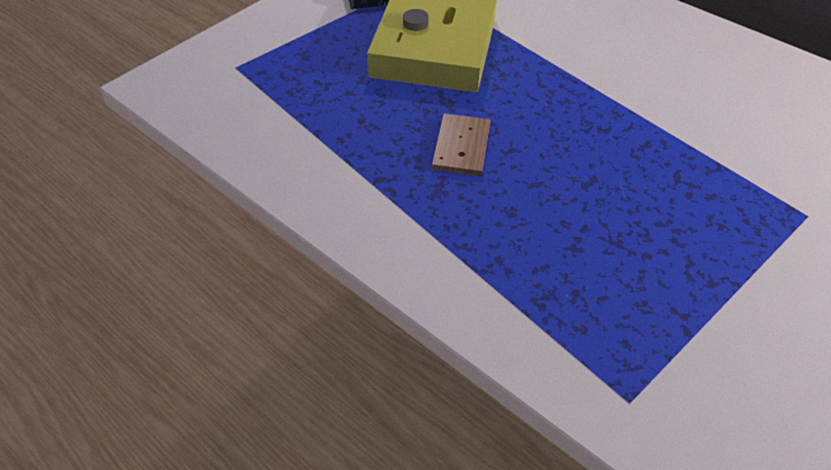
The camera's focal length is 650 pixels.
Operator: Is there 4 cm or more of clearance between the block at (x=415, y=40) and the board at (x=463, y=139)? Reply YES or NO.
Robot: YES
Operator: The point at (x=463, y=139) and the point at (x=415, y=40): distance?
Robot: roughly 16 cm
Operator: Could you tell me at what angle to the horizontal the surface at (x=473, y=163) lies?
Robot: roughly 0°
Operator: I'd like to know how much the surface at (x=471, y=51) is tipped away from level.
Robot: roughly 0°
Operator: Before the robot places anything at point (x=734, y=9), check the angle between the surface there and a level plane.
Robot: roughly 90°
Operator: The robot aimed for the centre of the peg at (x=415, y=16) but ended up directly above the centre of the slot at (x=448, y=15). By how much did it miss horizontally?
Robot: roughly 5 cm
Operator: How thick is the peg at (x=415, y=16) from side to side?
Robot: roughly 3 cm
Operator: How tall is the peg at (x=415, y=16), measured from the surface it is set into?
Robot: roughly 1 cm
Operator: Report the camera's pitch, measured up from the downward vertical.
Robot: roughly 39°
